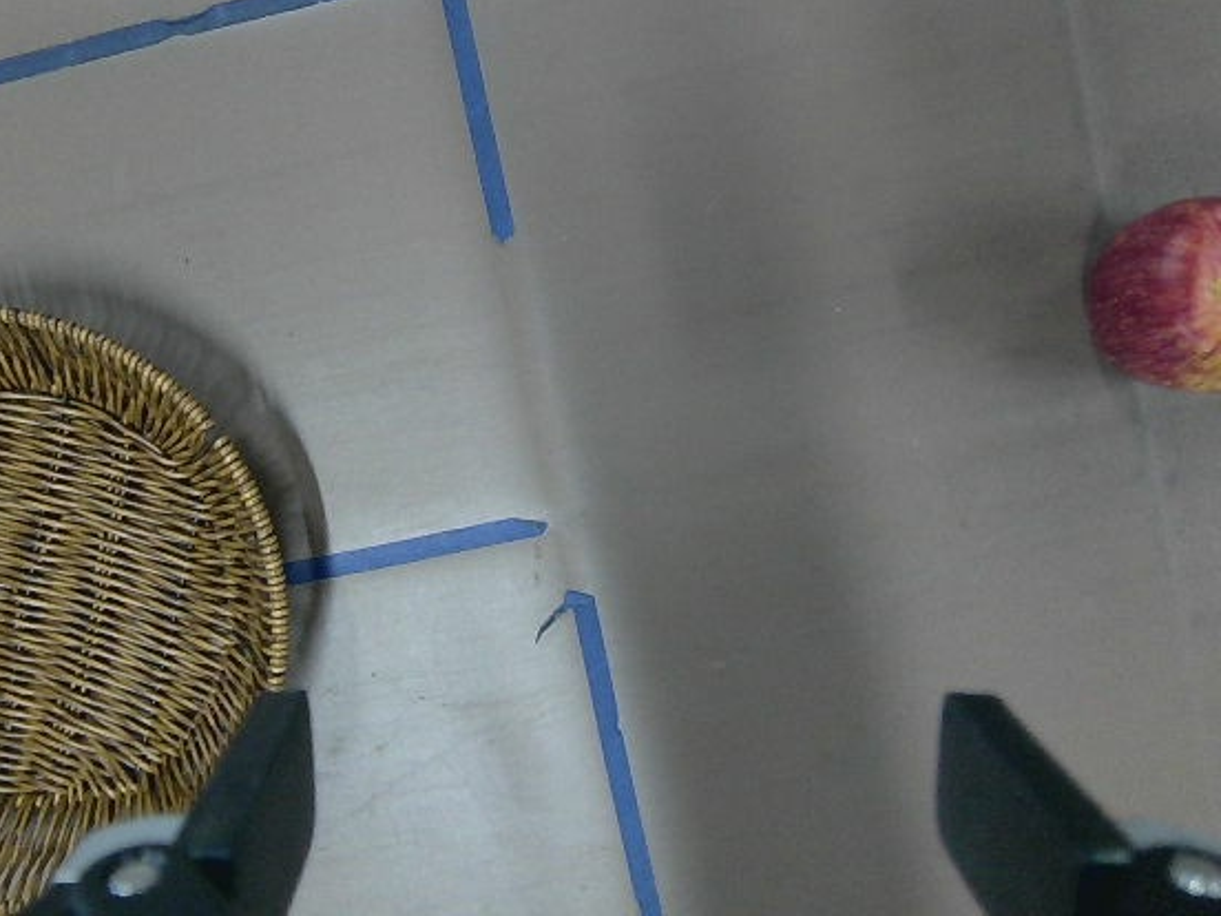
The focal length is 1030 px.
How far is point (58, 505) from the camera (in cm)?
44.2
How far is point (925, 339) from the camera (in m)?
0.418
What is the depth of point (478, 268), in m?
0.430
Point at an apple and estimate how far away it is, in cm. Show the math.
Location: (1155, 284)
Edges: (1153, 211), (1153, 381)
Apparent size = 381 - 211 = 170 px
Real size ≈ 6.3 cm
Depth = focal length * real size / apparent size = 1030 * 6.3 / 170 = 38.2 cm
